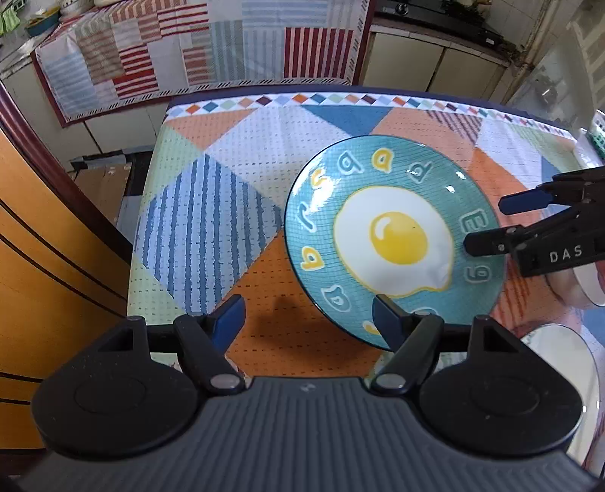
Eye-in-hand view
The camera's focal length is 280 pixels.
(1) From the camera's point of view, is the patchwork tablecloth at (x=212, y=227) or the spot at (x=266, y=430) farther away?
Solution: From the camera's viewpoint, the farther of the spot at (x=266, y=430) and the patchwork tablecloth at (x=212, y=227) is the patchwork tablecloth at (x=212, y=227).
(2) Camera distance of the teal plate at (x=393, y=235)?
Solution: The distance from the camera to the teal plate at (x=393, y=235) comes out to 238 millimeters.
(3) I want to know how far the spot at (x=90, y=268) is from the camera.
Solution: Measured from the camera, the spot at (x=90, y=268) is 323 millimeters away.
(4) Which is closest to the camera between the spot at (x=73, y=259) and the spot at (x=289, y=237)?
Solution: Of the spot at (x=73, y=259) and the spot at (x=289, y=237), the lower depth value goes to the spot at (x=289, y=237).
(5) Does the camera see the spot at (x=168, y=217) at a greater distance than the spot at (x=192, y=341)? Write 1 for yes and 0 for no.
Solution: 1
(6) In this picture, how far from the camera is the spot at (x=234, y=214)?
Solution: The spot at (x=234, y=214) sits 247 millimeters from the camera.
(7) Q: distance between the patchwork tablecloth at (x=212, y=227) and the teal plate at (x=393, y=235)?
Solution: Between the patchwork tablecloth at (x=212, y=227) and the teal plate at (x=393, y=235), the distance is 159 millimeters.
